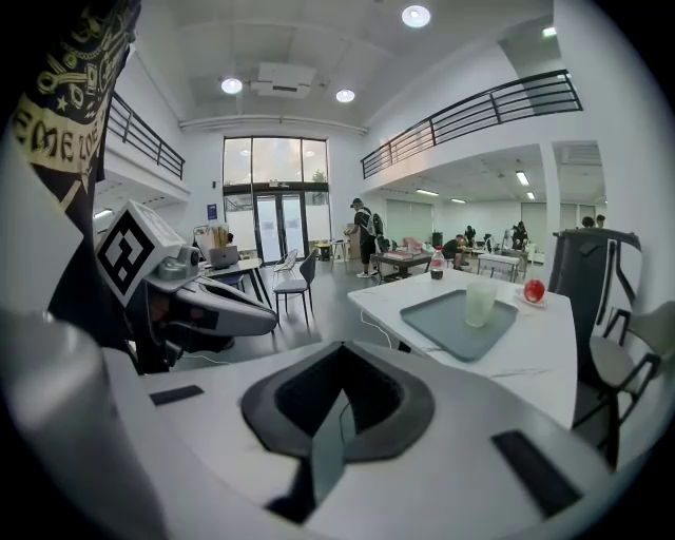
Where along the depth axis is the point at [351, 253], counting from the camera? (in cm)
around 579.6 centimeters

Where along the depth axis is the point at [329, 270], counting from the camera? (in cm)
around 437.6 centimeters

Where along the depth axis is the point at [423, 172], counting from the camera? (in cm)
around 344.7 centimeters

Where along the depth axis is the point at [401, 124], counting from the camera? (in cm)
around 356.6 centimeters

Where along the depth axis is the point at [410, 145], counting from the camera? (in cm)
around 351.4 centimeters

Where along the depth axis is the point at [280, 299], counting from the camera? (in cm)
around 253.5 centimeters

